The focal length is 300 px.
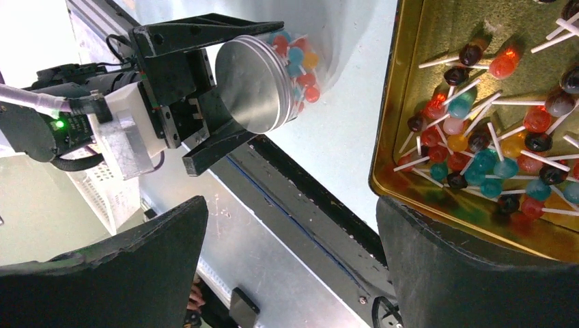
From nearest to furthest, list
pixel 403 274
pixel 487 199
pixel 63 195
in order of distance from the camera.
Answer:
pixel 403 274 → pixel 487 199 → pixel 63 195

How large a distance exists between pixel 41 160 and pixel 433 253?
29.5 centimetres

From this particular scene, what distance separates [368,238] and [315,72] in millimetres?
206

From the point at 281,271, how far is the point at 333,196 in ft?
0.703

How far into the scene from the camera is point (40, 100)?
20.5 cm

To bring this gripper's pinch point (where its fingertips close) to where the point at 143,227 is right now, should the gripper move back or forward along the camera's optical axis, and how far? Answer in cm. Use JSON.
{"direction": "back", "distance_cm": 4.8}

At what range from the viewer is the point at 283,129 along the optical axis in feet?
1.176

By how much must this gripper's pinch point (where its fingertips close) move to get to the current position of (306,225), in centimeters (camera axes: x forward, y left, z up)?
(25.8, -2.1, -6.6)

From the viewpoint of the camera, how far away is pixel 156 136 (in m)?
0.243

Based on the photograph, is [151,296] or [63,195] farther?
[63,195]

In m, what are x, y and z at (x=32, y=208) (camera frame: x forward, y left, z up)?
(1.281, 1.144, -0.195)

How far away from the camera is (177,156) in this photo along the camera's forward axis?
1.905ft

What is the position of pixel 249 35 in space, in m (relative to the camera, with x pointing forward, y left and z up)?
(0.255, 0.037, 0.112)

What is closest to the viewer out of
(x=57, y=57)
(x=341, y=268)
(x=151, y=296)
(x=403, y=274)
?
(x=151, y=296)

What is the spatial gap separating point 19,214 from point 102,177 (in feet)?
3.057

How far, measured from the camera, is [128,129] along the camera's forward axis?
19.5 centimetres

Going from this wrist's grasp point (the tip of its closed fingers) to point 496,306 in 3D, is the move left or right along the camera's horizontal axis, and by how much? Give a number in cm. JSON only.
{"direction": "right", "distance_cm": 4.3}

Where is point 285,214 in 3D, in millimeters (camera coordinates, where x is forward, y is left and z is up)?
(427, 10, -72)

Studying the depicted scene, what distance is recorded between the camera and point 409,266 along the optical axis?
4.16 inches

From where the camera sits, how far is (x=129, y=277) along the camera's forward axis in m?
0.079

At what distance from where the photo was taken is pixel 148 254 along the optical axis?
89 mm

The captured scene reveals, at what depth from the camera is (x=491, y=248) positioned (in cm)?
7.9

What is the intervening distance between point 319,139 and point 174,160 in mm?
380

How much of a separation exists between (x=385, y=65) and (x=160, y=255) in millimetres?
224

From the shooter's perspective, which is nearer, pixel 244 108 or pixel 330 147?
pixel 244 108

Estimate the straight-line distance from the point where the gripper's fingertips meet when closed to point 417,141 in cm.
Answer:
14.1

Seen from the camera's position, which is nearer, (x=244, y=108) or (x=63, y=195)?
(x=244, y=108)
